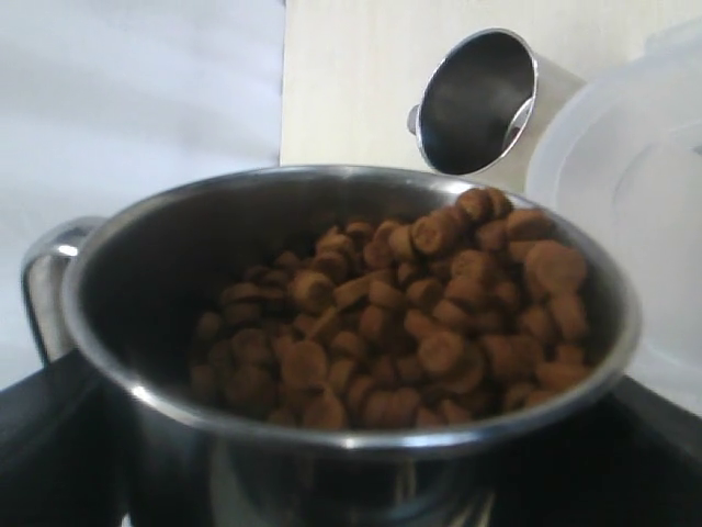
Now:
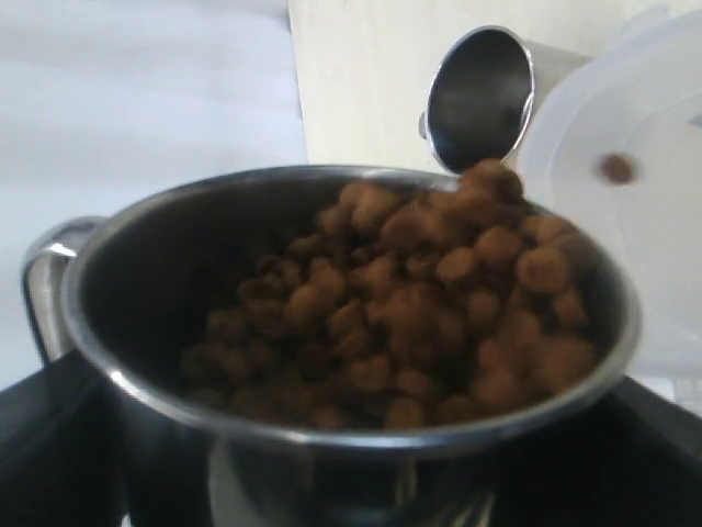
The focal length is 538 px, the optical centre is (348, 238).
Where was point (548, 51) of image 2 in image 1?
[552, 66]
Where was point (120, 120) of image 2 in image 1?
[92, 59]
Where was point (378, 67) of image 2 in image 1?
[371, 56]
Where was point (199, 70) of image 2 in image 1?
[184, 24]
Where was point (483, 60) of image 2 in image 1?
[484, 63]
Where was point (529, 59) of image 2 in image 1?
[535, 69]
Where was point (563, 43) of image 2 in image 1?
[561, 62]
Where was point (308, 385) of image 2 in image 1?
on the gripper
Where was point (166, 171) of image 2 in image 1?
[133, 122]
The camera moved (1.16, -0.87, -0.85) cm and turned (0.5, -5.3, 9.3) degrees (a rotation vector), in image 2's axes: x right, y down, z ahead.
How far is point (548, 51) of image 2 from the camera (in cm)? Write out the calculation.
In image 1: (552, 66)
Lens distortion: small
With the camera's turn undone = (552, 66) rotated by (-0.5, 5.3, -9.3) degrees = (578, 29)
Shift in x = 578 - 548 = 30 px
Pixels from centre = 578 - 348 = 230 px
Depth = (focal length · move right - pixels from centre · move ahead) / shift = (538 · 1.16 - 230 · (-0.85)) / 30 = (624.08 - (-195.5)) / 30 = 819.58 / 30 = 27.3 cm
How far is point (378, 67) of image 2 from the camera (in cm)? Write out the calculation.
In image 1: (371, 56)
Lens distortion: small
With the camera's turn undone = (371, 56) rotated by (-0.5, 5.3, -9.3) degrees = (391, 55)
Shift in x = 391 - 378 = 13 px
Pixels from centre = 391 - 348 = 43 px
Depth = (focal length · move right - pixels from centre · move ahead) / shift = (538 · 1.16 - 43 · (-0.85)) / 13 = (624.08 - (-36.55)) / 13 = 660.63 / 13 = 50.8 cm
